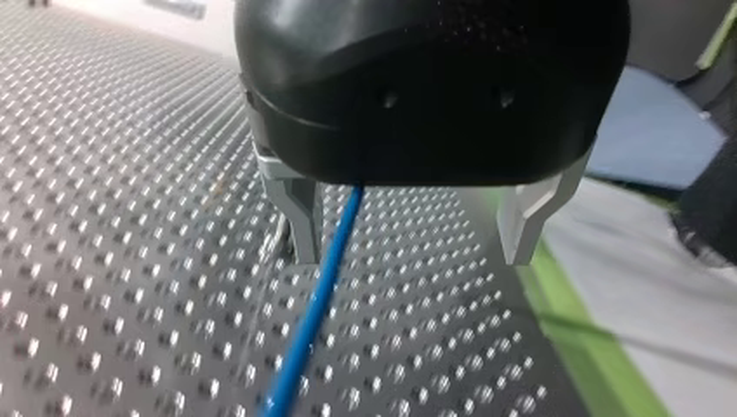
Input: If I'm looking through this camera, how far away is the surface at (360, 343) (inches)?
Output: 9.1
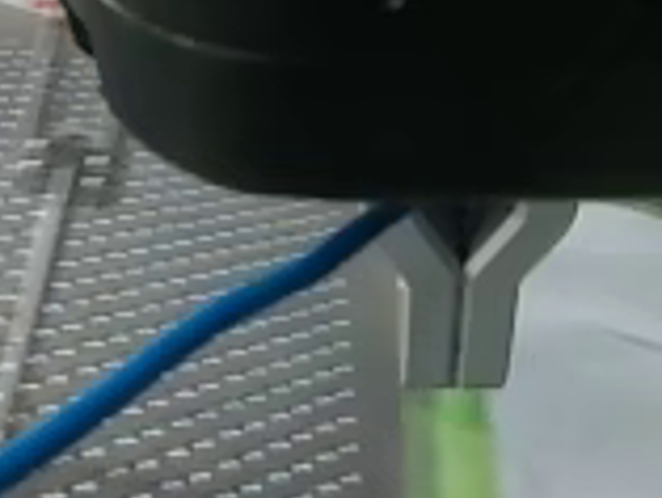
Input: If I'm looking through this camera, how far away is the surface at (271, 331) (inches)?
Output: 22.9
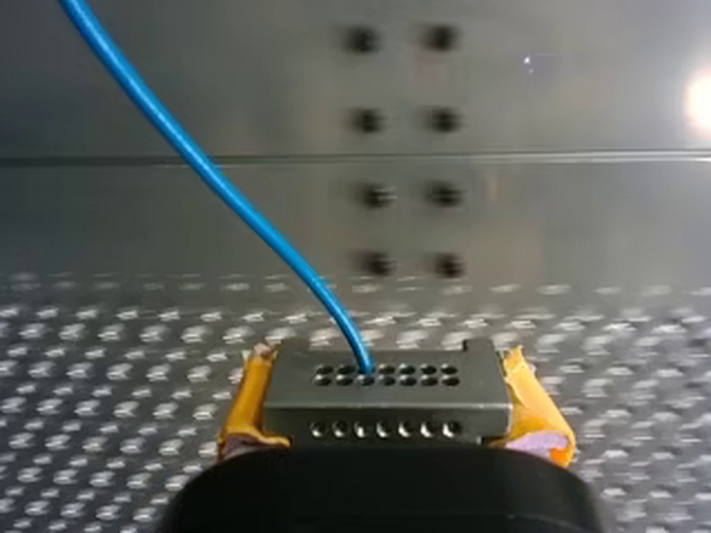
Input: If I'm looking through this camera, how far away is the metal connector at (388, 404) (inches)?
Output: 4.3
